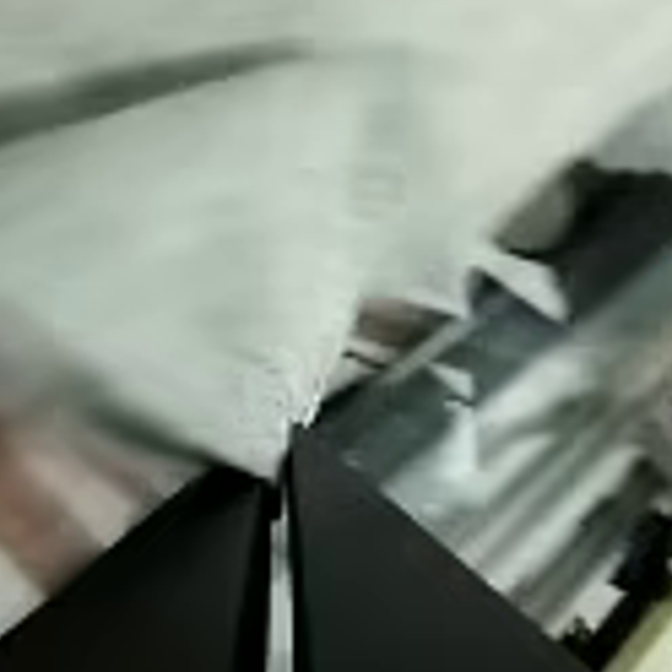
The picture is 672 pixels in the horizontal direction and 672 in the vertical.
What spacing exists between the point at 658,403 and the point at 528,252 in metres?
0.19

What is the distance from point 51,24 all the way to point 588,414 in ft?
1.36

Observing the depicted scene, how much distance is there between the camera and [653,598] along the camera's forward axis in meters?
0.85

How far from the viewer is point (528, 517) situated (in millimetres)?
531

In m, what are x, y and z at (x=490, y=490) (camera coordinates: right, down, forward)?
(0.059, 0.059, 0.502)

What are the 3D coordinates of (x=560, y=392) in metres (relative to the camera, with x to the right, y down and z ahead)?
(0.085, 0.021, 0.498)

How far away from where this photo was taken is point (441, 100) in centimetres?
27.0

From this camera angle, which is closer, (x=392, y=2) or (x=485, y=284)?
(x=392, y=2)

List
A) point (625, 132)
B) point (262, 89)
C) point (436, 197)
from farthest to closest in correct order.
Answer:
point (625, 132) → point (436, 197) → point (262, 89)

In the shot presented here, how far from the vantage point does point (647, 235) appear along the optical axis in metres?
0.50

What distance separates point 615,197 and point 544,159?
0.488 ft

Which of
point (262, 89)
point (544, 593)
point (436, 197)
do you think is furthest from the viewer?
point (544, 593)

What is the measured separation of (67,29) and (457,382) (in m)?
0.27

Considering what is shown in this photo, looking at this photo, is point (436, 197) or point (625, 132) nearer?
point (436, 197)

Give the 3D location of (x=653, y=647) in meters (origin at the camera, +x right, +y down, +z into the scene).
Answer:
(0.207, 0.203, 0.872)

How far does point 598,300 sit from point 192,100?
0.996 feet

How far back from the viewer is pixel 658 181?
1.606ft

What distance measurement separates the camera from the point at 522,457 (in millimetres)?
510

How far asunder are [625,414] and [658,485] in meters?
0.16

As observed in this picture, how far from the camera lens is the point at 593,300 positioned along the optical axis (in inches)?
18.74

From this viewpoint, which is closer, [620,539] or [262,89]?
[262,89]

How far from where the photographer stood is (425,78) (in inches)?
10.18

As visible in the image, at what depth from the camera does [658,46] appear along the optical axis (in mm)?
355
